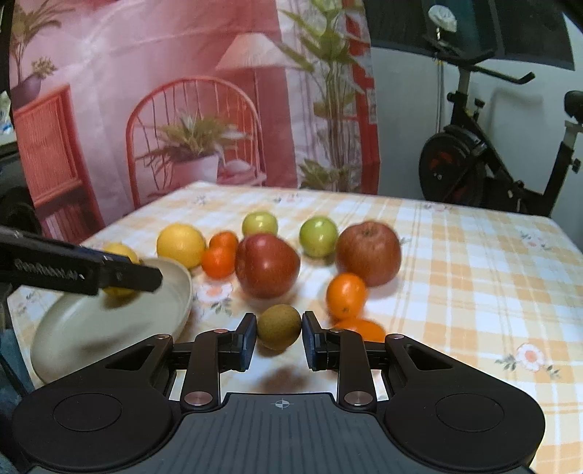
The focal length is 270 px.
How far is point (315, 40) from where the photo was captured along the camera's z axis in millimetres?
700

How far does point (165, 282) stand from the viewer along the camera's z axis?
285 millimetres

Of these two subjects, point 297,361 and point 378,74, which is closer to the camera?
point 297,361

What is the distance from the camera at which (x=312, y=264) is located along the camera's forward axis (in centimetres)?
30.2

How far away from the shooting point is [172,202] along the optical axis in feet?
1.938

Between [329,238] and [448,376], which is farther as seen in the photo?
[329,238]

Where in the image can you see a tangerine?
[345,294]

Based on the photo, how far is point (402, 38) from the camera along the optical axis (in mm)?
1145

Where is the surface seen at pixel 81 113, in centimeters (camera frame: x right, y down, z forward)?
(-53.9, -38.6, 51.8)

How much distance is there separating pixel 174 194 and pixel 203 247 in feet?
1.333

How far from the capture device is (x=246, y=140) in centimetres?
78.0

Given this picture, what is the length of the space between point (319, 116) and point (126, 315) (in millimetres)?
855

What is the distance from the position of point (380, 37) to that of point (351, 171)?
3.423 ft

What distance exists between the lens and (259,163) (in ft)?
2.742

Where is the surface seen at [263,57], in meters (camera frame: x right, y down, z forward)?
(-0.047, -0.605, 0.673)

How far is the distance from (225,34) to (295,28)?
0.783ft

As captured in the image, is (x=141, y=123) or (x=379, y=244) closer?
(x=379, y=244)

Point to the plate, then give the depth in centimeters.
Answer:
(109, 328), 23.5 centimeters

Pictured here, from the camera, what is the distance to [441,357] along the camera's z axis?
0.069m
